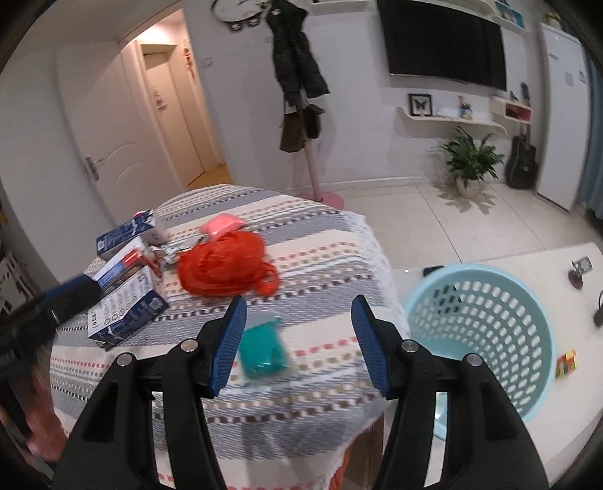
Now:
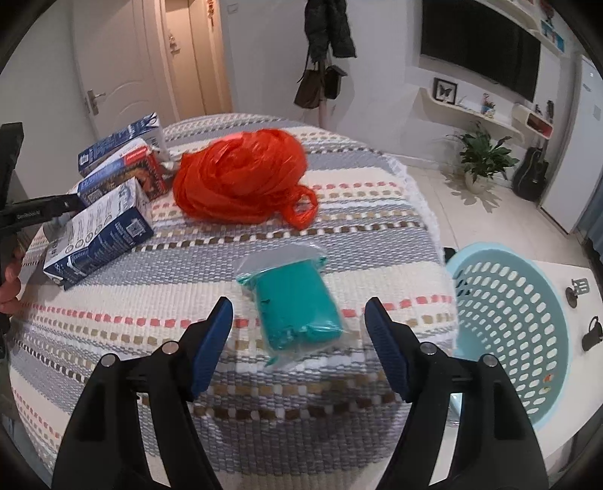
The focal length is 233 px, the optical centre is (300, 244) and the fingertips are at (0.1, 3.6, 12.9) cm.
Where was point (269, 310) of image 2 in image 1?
[243, 355]
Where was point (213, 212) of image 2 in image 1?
[207, 292]
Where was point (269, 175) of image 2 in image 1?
[237, 268]
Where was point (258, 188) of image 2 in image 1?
[233, 275]
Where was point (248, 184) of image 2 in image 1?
[225, 276]
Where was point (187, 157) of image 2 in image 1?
[182, 255]
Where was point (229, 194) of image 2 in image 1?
[214, 282]
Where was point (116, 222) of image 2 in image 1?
[141, 301]
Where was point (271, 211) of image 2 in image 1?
[248, 285]
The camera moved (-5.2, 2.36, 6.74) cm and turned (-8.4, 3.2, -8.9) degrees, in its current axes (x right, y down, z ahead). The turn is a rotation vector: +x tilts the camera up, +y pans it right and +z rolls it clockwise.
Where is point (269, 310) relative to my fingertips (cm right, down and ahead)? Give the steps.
In image 1: (243, 355)
Lens distortion: too large to triangulate
Depth by eye ≈ 11.3 cm
Right of the camera = (x − centre x) × depth ÷ focal length = (269 − 300) × 11.3 ÷ 233 = -1.5 cm
Down from the camera = (y − centre y) × depth ÷ focal length = (310 − 244) × 11.3 ÷ 233 = 3.2 cm
From the fingertips = (right, down, depth) − fingertips = (-1.5, 3.2, 11.3) − (0.1, 3.6, 12.9) = (-1.6, -0.4, -1.6) cm
Is that point where the fingertips would close? yes
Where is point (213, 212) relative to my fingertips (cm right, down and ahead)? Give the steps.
In image 1: (207, 292)
Lens distortion: too large to triangulate
Depth by eye ≈ 15.5 cm
Right of the camera ≈ -6.2 cm
Down from the camera ≈ -2.3 cm
From the fingertips = (right, down, depth) − fingertips = (-6.2, -2.3, 15.5) − (0.1, 3.6, 12.9) = (-6.3, -5.9, 2.6) cm
Is that point where the fingertips would close? no
